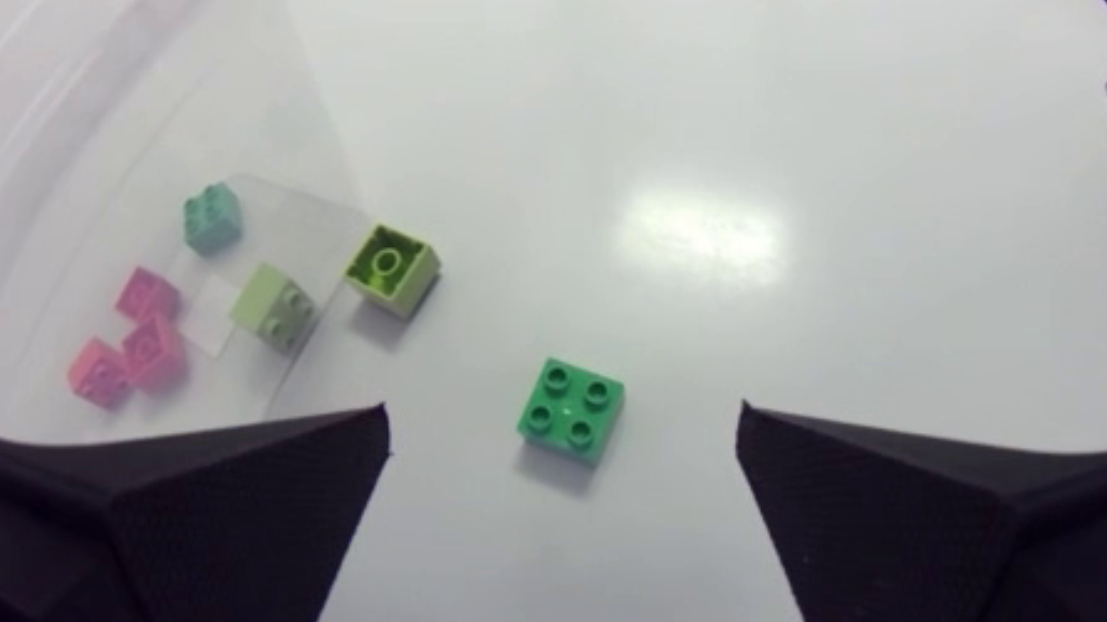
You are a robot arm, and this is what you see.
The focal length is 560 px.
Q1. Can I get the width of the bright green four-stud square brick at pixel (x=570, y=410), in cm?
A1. Approximately 3.4 cm

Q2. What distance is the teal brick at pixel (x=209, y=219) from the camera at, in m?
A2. Approximately 0.170 m

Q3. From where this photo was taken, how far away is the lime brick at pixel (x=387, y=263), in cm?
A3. Approximately 25.0 cm

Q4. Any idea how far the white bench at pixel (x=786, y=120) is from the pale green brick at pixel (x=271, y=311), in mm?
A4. Approximately 275 mm

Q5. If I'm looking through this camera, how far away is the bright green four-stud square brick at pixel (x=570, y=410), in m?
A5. Approximately 0.205 m

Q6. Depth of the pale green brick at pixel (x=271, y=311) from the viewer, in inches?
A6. Approximately 8.8 in

